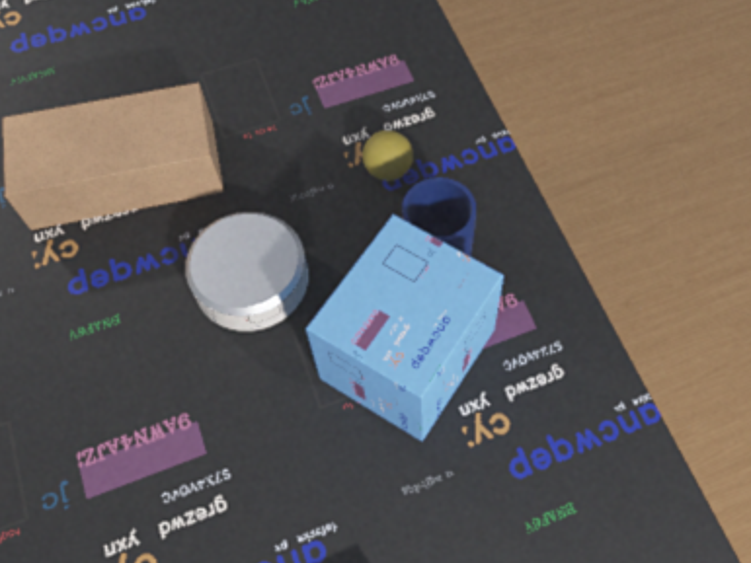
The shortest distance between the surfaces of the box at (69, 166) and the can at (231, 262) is 0.042 m.
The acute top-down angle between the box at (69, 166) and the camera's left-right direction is 12°.
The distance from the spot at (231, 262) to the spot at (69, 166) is 0.143 m.
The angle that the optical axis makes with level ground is 63°.
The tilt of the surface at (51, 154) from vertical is 90°.
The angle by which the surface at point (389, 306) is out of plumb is 90°.
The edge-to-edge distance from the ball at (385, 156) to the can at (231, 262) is 0.081 m.
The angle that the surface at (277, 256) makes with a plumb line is 90°.
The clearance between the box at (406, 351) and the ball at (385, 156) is 0.077 m.
